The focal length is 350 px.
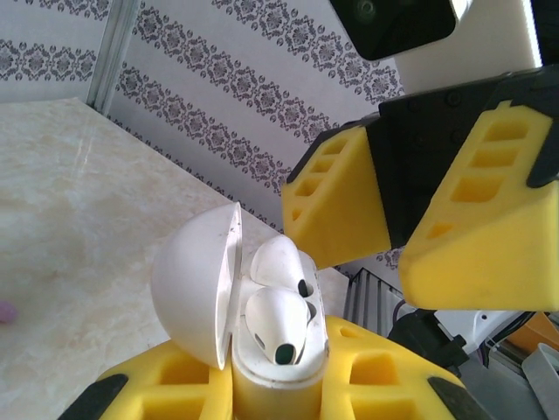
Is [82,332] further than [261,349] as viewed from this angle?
Yes

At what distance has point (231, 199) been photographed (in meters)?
0.81

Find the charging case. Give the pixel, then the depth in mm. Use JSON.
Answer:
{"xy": [275, 367], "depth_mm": 64}

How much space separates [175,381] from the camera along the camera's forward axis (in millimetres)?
70

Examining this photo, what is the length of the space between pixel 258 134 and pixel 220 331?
0.70m

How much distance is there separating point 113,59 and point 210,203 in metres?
0.41

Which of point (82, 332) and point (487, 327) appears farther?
point (487, 327)

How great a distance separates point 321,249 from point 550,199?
2.76 inches

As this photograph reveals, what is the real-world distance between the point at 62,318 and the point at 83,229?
14.4cm

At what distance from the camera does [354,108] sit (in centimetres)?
66.9

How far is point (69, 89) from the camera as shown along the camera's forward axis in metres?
0.73

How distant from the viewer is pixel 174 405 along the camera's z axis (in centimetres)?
5.8

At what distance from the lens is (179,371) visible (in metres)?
0.07

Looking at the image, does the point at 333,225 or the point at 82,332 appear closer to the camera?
the point at 333,225

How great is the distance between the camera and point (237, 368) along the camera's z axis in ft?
0.21

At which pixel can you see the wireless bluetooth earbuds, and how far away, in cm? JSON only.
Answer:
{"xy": [279, 319], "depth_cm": 6.6}

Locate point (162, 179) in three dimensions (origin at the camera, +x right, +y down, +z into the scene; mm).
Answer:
(-215, -63, 660)

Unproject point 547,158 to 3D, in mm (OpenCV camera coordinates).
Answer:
(66, -13, 82)

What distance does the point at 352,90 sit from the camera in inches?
25.97
